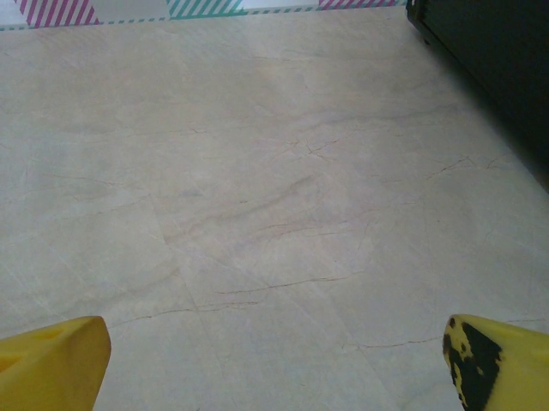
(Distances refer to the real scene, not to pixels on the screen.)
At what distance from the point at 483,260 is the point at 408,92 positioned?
0.147m

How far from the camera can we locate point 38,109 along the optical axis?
0.915 feet

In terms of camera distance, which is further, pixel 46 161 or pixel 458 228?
pixel 46 161

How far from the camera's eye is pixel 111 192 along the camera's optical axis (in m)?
0.215

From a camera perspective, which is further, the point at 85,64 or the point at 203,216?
the point at 85,64

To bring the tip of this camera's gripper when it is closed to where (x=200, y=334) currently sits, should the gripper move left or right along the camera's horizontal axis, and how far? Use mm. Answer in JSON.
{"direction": "left", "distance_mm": 34}

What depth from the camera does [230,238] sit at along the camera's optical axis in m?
0.187

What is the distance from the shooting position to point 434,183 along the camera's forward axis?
0.662 feet

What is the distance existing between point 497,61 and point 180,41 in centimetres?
27.7

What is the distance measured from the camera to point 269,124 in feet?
0.807

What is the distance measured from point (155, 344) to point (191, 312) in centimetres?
2.1

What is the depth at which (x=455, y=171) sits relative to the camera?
20.7 cm

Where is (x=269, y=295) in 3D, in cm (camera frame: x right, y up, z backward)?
(0.0, -4.4, -16.5)

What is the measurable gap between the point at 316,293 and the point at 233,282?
41mm

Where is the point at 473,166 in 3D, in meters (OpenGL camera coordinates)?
(0.127, 0.025, -0.208)

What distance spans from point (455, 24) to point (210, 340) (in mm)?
271

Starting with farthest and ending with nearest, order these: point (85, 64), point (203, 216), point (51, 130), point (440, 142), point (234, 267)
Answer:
point (85, 64), point (51, 130), point (440, 142), point (203, 216), point (234, 267)

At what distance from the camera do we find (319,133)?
0.237 metres

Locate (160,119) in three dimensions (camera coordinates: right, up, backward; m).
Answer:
(-0.084, 0.067, -0.259)

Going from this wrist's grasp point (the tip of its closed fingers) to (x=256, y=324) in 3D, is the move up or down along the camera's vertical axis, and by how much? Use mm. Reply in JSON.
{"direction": "down", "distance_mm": 20}

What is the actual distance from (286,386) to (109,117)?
9.21 inches

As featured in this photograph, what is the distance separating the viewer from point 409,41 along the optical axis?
1.013 ft

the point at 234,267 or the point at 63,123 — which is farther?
the point at 63,123

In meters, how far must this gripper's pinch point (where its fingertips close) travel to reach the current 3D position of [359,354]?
0.071

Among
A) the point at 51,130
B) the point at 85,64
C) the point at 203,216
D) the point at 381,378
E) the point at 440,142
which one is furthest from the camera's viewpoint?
the point at 85,64

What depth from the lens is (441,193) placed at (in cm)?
19.6

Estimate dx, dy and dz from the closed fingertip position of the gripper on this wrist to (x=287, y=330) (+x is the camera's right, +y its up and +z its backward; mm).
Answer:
(6, -22, -61)
